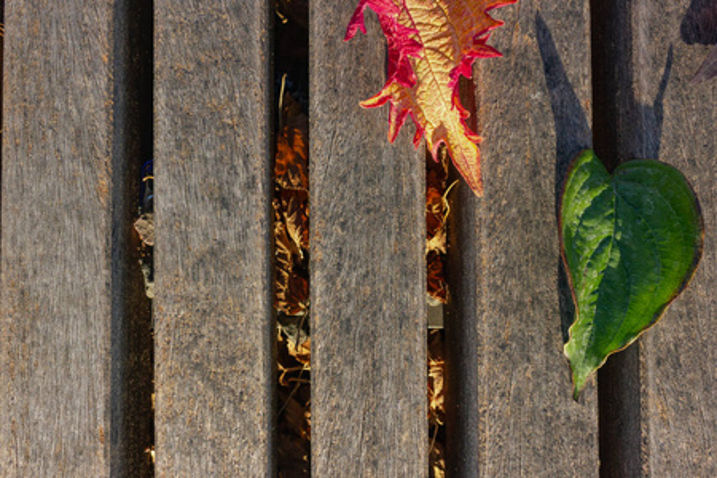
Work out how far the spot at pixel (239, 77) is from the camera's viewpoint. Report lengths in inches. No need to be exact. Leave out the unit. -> 10
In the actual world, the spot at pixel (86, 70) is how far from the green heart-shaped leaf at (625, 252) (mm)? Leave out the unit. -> 238
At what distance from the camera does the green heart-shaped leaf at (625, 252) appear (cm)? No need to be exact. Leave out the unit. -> 23
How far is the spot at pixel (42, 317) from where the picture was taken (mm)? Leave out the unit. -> 245
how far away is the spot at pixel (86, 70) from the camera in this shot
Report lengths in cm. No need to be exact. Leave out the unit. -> 25
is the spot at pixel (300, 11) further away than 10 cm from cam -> Yes
